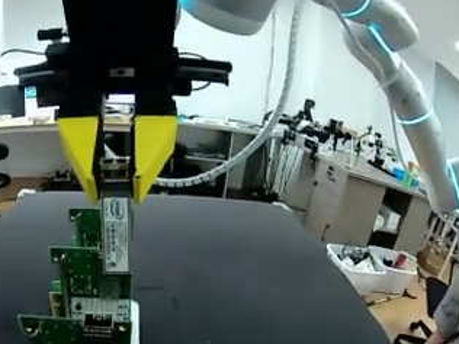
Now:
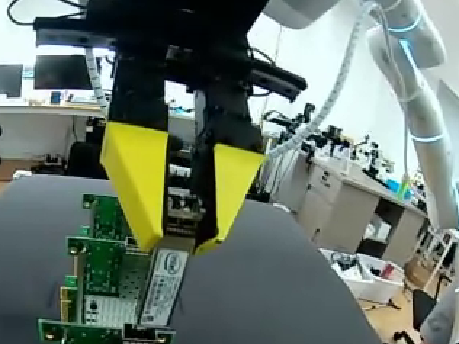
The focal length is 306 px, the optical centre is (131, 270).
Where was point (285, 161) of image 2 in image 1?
[290, 160]
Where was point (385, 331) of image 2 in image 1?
[401, 322]
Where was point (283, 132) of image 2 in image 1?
[286, 131]
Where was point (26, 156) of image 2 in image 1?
[36, 173]
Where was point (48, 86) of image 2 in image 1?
[51, 103]
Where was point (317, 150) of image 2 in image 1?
[320, 145]
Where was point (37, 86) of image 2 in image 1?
[40, 104]
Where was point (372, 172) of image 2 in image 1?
[378, 162]
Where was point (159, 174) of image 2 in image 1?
moved
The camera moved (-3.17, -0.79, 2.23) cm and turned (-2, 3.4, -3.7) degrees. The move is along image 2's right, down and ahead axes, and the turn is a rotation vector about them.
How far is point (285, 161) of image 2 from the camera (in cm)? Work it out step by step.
In image 1: (290, 160)
Lens distortion: too large to triangulate
Depth by eye ~ 223.9 cm
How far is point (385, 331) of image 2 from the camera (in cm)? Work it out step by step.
In image 1: (401, 322)
Lens distortion: too large to triangulate
Depth by eye ~ 151.1 cm
